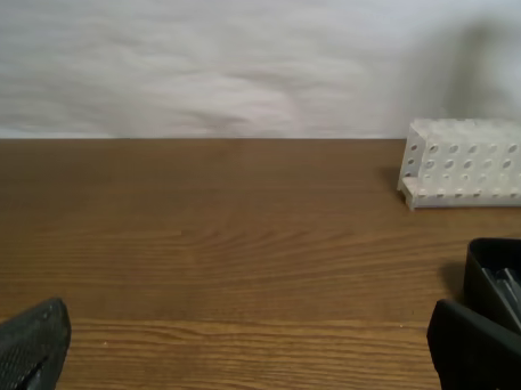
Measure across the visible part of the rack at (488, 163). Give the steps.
Real span ≈ 10.3 cm
Edge pixels: (492, 120), (492, 205)
Span in the image = 205 - 120 = 85 px
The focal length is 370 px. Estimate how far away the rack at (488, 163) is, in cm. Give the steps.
Distance = focal length * real span / span in the image = 370 * 10.3 / 85 = 44.8 cm
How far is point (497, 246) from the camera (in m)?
0.328
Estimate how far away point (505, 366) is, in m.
0.066
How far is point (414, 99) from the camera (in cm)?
60.0
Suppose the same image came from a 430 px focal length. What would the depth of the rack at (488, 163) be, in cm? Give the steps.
Distance = focal length * real span / span in the image = 430 * 10.3 / 85 = 52.1 cm
